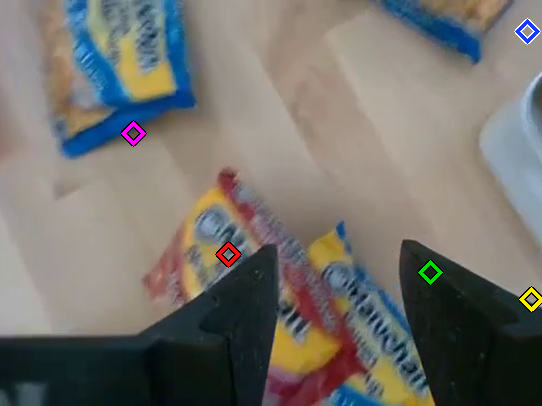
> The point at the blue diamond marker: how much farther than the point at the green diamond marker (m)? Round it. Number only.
0.16
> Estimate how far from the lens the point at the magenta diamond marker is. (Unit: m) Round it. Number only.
0.29
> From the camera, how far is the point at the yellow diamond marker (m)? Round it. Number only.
0.23
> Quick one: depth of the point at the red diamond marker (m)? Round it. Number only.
0.21
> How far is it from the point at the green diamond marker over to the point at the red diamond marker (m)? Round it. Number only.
0.14
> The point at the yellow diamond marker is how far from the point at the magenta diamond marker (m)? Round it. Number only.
0.31
